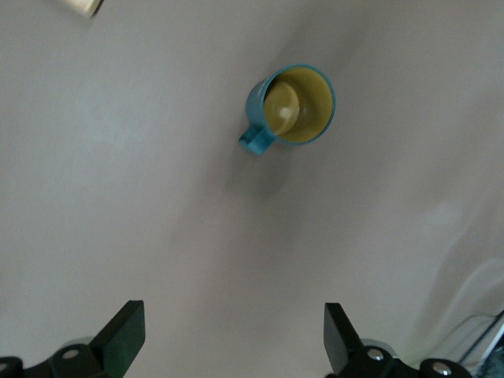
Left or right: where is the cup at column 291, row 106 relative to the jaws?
right
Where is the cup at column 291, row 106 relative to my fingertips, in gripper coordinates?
right: 5.8 centimeters / up: 15.2 centimeters / forward: 24.5 centimeters
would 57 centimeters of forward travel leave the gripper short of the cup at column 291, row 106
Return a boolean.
false
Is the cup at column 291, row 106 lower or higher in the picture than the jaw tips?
higher
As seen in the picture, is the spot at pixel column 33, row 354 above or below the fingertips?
below
